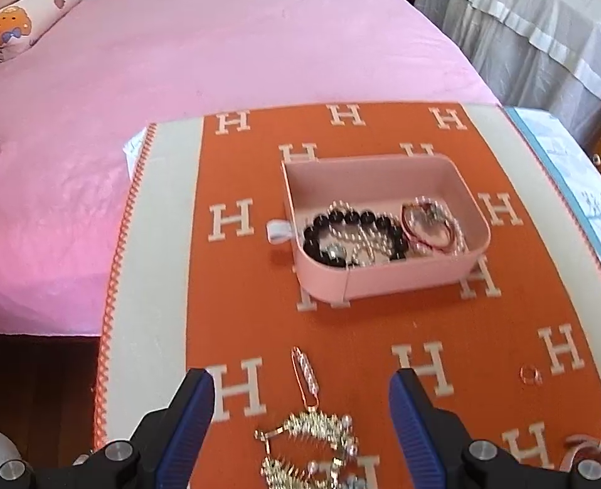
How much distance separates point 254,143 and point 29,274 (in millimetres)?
457

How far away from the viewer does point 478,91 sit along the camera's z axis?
0.801 metres

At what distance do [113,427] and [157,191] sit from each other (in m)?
0.257

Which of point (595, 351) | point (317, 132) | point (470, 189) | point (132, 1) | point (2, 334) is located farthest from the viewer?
point (132, 1)

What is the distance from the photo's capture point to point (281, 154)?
0.447 m

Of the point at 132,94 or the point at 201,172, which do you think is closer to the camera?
the point at 201,172

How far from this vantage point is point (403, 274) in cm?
31.1

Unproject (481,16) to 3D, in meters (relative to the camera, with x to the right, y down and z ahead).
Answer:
(0.805, -1.047, 1.384)

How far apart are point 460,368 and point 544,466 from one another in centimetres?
11.7

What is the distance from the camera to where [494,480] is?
0.194 feet

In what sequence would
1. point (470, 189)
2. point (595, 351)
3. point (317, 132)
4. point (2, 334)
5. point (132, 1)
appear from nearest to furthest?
point (595, 351) < point (470, 189) < point (317, 132) < point (2, 334) < point (132, 1)

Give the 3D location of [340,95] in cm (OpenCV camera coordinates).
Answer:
(8.1, -31.1, 75.9)

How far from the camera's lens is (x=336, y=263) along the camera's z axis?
33.9 centimetres

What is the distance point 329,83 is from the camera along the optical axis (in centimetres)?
78.6

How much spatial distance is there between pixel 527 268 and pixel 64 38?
5.303ft

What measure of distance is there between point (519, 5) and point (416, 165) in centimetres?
138.5

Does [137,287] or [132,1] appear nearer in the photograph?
[137,287]

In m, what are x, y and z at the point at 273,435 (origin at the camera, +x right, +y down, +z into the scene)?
(-0.020, 0.140, 0.258)

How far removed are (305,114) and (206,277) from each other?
27.1 centimetres

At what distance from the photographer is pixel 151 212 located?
391 millimetres

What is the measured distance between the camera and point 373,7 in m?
1.149

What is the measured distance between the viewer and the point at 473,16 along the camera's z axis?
1.443 m

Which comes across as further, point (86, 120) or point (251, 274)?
point (86, 120)
